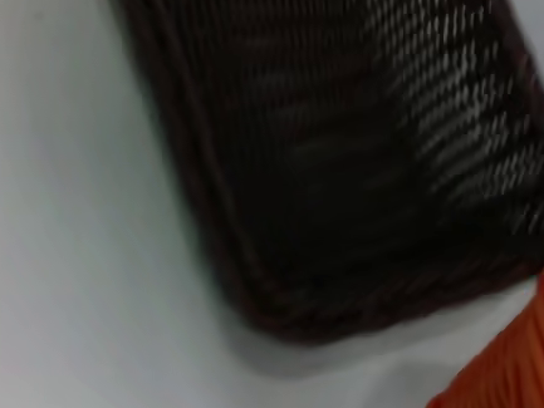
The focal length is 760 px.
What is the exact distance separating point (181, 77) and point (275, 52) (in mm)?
104

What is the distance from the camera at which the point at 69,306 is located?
34.7 centimetres

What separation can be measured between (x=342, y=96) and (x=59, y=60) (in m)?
0.158

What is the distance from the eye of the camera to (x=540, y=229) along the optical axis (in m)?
0.406

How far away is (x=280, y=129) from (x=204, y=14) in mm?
77

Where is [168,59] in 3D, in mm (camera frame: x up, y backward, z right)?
(66, -350, -46)

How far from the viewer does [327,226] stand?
1.356ft

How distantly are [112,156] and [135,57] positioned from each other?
59 mm

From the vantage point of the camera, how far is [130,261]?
0.365 meters

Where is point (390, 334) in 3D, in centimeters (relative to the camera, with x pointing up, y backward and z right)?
(-7.1, -41.0, 6.4)

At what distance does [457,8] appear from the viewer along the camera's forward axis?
44.3 centimetres

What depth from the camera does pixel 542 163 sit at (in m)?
0.410

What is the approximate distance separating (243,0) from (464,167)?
0.161m

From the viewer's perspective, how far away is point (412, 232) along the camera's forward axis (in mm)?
435

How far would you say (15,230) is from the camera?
1.144ft

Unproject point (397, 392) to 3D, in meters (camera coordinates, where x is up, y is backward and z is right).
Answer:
(-0.100, -0.400, 0.066)

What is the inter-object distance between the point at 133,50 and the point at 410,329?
0.211 m

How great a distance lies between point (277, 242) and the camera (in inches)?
15.62
